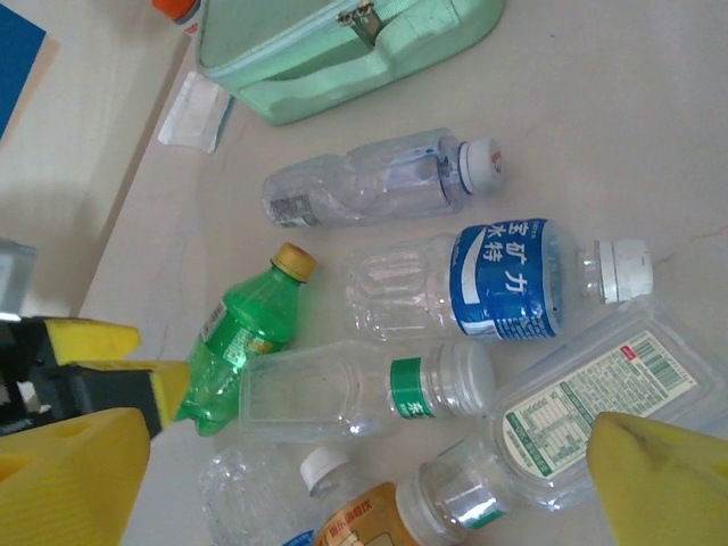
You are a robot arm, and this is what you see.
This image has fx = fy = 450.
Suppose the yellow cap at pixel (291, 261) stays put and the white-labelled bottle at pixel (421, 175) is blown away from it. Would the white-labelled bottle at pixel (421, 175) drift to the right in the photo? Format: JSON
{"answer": "yes"}
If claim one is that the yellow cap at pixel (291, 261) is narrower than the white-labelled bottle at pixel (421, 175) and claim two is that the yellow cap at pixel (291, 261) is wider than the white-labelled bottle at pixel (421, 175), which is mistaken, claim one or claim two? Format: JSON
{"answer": "claim two"}
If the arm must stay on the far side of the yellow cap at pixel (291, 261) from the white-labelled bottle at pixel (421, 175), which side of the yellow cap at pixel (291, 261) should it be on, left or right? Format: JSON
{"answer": "left"}
